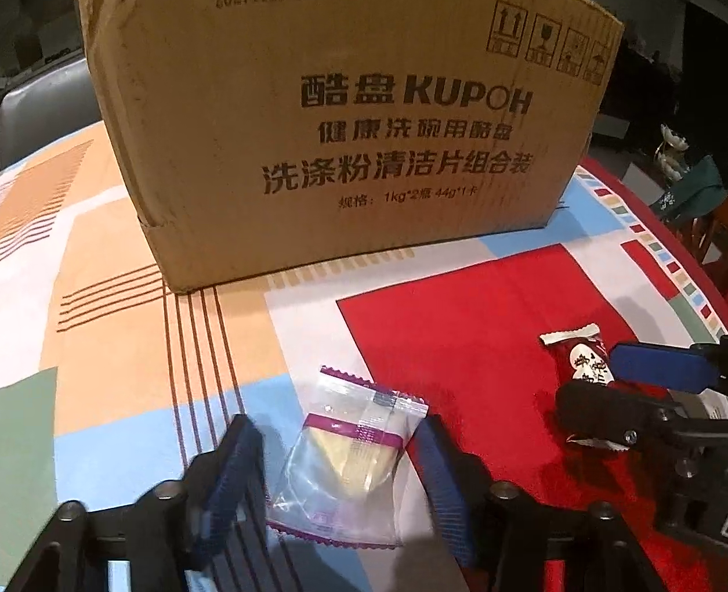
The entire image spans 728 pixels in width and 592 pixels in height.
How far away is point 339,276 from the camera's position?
17.4cm

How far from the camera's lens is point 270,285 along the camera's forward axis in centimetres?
16.6

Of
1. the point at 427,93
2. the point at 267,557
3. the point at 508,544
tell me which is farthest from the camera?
the point at 427,93

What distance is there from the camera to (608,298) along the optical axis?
18.6 cm

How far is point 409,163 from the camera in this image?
0.475 feet

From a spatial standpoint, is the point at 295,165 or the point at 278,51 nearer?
the point at 278,51

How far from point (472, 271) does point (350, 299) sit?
2.73 inches

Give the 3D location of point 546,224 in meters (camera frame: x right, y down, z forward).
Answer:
(0.125, -0.051, 0.219)

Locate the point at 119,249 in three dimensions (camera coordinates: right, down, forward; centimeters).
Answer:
(-14.6, -3.2, 17.8)

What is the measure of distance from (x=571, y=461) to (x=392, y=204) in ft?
0.45

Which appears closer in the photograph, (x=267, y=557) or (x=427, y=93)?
(x=267, y=557)

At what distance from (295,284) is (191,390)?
0.07 m

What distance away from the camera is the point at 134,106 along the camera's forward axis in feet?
0.28

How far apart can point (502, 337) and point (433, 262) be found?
54mm

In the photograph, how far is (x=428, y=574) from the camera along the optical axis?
9.0cm

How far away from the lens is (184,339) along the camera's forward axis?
0.14 metres

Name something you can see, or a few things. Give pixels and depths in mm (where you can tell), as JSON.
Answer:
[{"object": "cardboard box", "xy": [340, 109], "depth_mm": 115}, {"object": "clear snack packet", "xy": [349, 459]}, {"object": "patchwork tablecloth", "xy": [15, 436]}]

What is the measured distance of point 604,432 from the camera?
93mm
